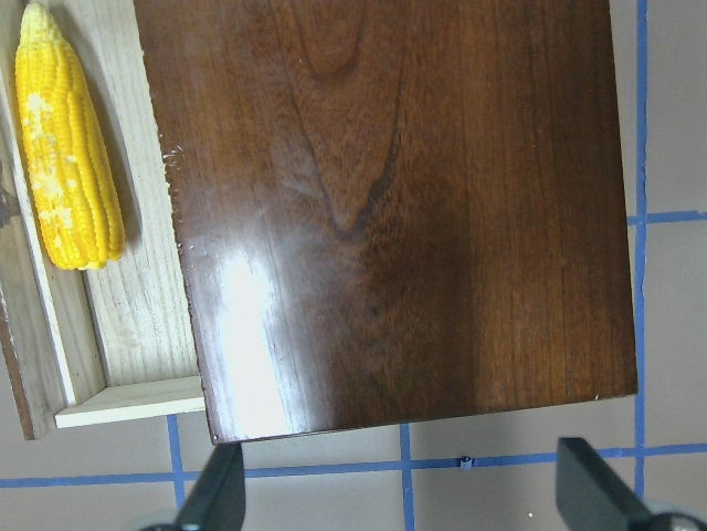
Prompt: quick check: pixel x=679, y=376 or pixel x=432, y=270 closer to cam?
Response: Pixel x=432, y=270

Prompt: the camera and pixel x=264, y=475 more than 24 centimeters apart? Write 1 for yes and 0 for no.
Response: 1

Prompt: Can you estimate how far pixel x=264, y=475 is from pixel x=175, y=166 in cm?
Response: 36.8 centimeters

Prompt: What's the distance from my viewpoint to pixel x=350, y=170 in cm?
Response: 29.2 centimeters

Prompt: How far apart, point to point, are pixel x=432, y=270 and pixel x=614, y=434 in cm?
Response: 36.0 centimeters

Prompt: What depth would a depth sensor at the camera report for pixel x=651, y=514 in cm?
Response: 11.3 centimeters

